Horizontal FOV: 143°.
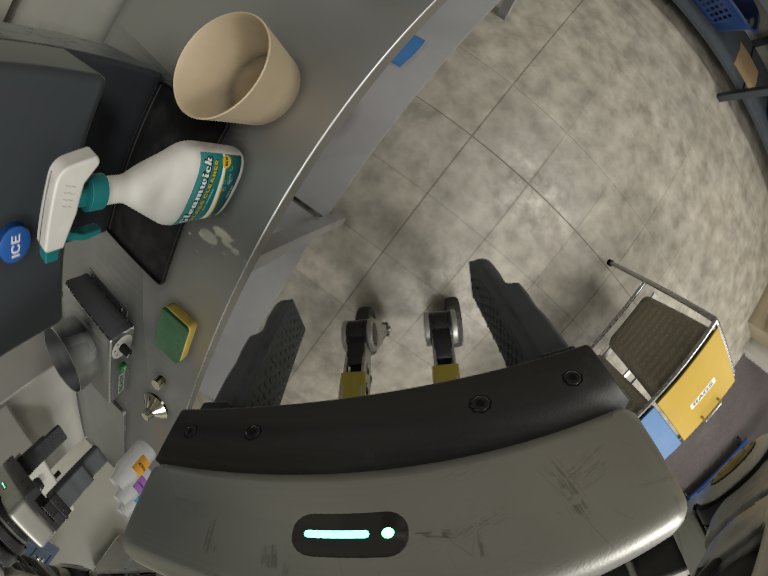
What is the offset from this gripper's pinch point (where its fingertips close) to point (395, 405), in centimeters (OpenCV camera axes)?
(0.3, 2.0, -9.2)

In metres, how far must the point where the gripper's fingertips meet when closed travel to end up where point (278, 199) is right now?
0.291

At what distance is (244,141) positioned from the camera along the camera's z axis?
356 mm

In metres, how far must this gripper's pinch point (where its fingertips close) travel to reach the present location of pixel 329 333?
1.326

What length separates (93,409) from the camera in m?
0.644

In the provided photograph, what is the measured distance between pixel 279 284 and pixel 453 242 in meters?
0.724

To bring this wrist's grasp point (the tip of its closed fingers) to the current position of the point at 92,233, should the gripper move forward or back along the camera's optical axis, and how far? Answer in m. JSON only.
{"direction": "forward", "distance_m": 0.038}

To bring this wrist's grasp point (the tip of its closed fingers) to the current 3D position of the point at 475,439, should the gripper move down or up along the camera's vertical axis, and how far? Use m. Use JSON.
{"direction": "down", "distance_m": 0.023}

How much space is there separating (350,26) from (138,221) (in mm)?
458

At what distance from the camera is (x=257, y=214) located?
387mm

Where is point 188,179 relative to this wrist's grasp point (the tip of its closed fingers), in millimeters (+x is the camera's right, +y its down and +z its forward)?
(-208, -121, 116)

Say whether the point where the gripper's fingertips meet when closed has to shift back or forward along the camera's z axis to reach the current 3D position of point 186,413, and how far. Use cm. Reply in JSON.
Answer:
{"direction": "back", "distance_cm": 8.3}

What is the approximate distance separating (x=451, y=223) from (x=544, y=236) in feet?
1.366

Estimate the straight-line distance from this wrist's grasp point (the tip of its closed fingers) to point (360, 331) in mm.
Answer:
720

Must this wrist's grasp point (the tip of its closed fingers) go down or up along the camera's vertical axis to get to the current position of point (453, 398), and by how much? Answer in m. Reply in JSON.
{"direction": "down", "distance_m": 0.018}

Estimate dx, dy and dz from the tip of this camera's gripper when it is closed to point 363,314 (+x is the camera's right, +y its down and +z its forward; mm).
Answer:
(-81, 101, 1068)

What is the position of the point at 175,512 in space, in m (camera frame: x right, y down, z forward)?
(-0.043, 0.046, 0.041)

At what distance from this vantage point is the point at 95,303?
436 millimetres

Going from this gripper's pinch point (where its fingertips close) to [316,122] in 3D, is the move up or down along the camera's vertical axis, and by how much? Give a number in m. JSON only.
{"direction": "up", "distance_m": 0.213}

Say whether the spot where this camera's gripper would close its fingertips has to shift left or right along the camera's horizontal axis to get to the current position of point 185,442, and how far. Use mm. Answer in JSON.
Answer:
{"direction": "left", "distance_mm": 49}
